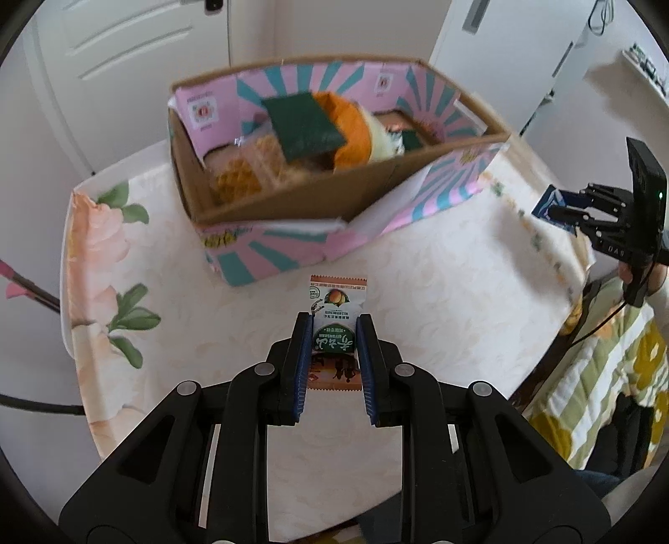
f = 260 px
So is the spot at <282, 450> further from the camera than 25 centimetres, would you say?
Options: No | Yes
No
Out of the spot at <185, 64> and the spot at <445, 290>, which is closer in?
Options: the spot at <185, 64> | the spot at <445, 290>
the spot at <445, 290>
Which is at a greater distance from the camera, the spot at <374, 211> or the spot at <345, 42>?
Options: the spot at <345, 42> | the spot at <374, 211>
the spot at <345, 42>
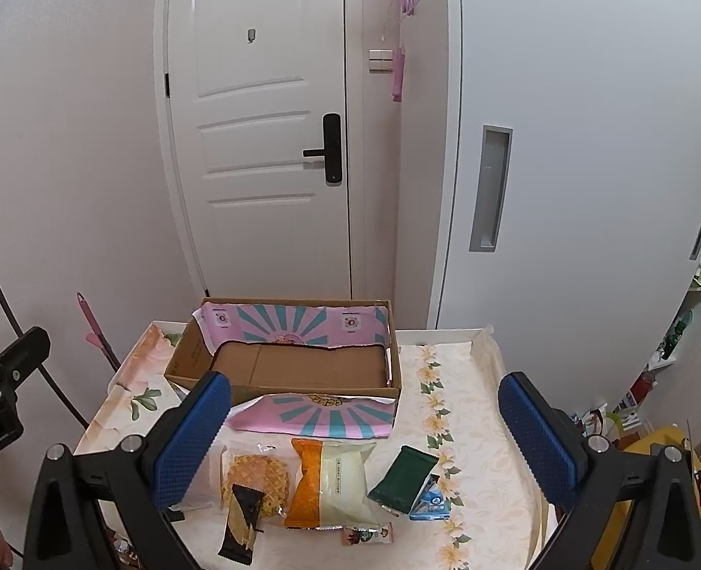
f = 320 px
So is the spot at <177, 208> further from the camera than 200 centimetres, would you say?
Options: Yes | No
No
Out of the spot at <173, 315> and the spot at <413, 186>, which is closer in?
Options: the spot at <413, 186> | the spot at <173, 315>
the spot at <413, 186>
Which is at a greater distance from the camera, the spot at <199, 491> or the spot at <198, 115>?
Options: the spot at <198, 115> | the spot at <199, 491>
the spot at <198, 115>
